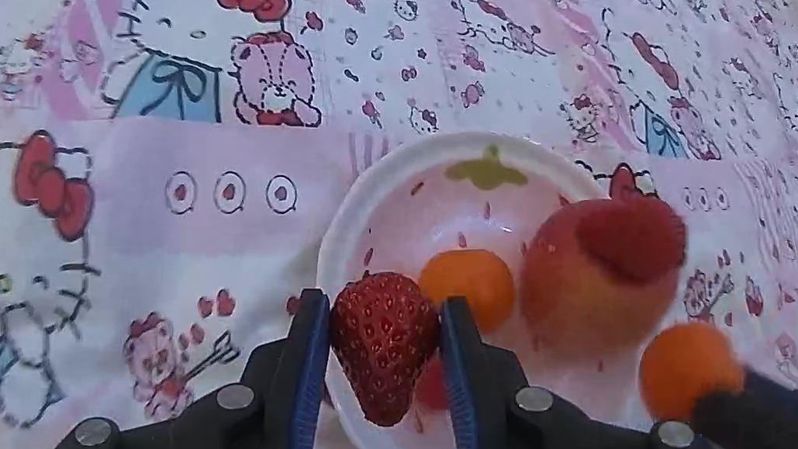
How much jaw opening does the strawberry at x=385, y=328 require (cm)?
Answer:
2.6
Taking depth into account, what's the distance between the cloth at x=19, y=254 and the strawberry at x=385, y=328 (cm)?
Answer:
15.9
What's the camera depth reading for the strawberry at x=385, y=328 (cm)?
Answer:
10.6
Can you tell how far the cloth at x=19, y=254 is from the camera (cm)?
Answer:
15.5
